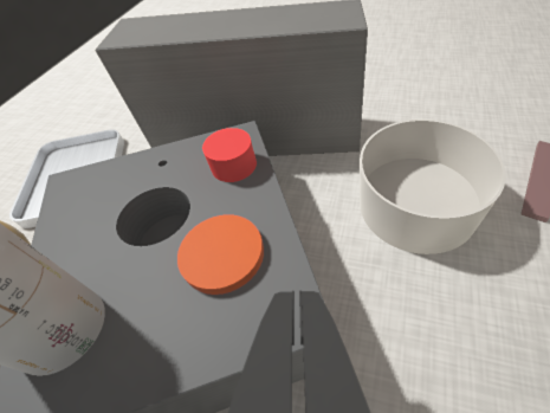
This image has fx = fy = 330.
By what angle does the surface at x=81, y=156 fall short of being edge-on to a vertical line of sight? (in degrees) around 90°
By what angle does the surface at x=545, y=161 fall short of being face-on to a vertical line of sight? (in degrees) around 0°
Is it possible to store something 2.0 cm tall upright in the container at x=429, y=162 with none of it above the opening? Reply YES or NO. YES
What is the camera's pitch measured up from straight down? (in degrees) around 39°
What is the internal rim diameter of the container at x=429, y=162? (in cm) around 8.3 cm
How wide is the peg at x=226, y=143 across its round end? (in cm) around 2.8 cm
